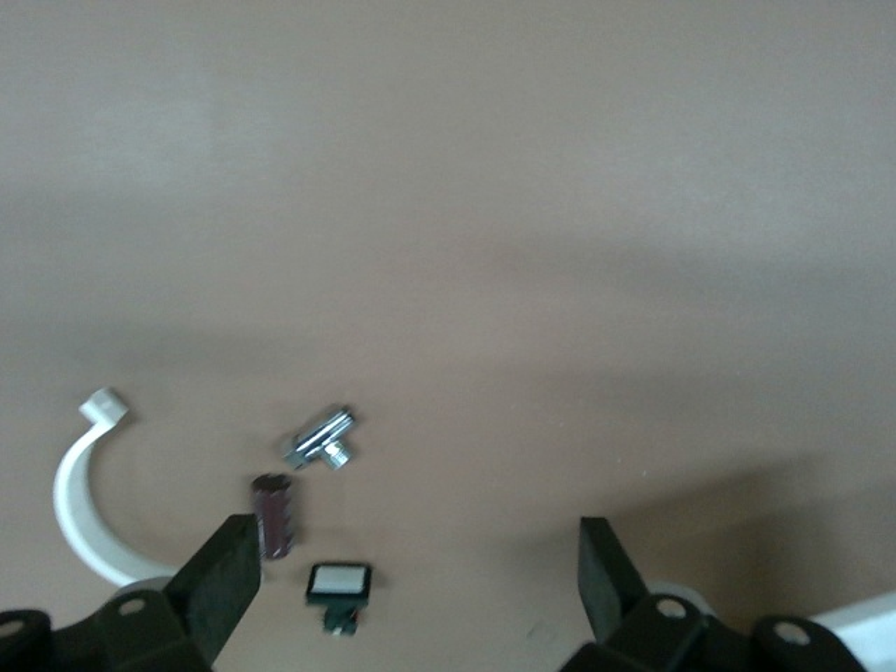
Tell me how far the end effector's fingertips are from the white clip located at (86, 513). Estimated at 39.1 centimeters.
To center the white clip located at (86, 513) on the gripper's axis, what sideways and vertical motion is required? It's 28.1 centimeters left and 9.6 centimeters down.
